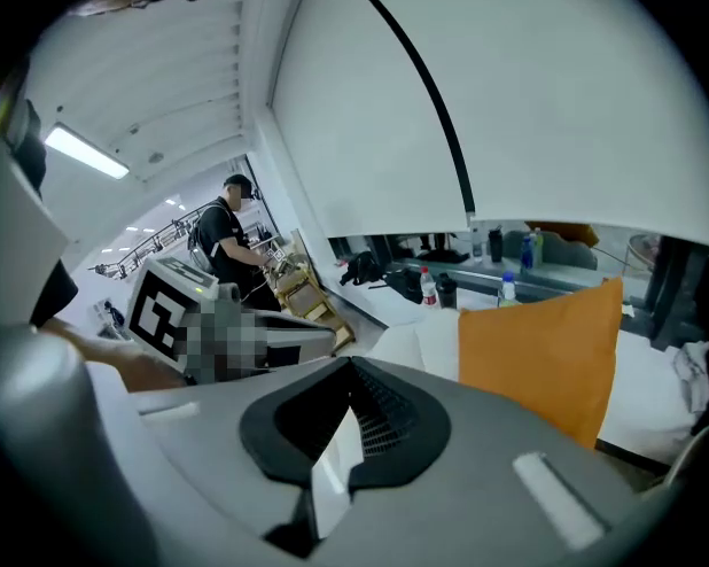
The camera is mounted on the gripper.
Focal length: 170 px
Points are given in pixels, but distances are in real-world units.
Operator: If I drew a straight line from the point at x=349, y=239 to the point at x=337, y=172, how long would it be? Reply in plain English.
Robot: The distance from the point at x=349, y=239 to the point at x=337, y=172 is 1059 millimetres.
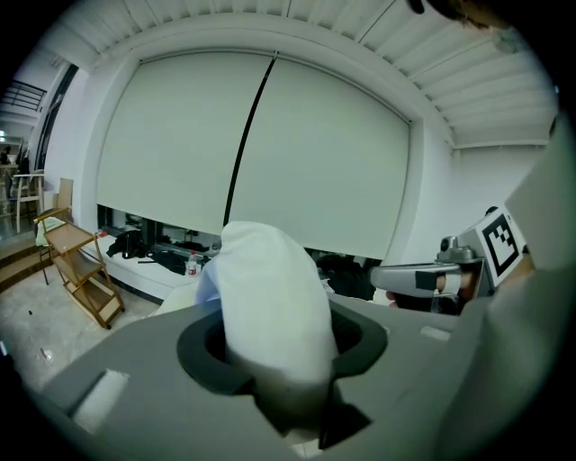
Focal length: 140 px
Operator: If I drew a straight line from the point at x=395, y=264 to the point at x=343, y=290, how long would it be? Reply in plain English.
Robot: The distance from the point at x=395, y=264 to the point at x=343, y=290 is 745 millimetres.
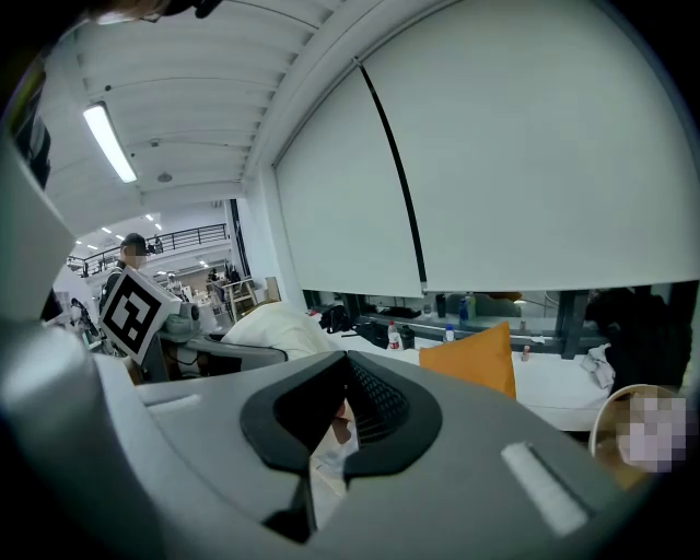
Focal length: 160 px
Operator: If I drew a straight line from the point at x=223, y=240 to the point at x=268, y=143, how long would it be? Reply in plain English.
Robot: The distance from the point at x=223, y=240 to the point at x=268, y=143 is 5701 millimetres.
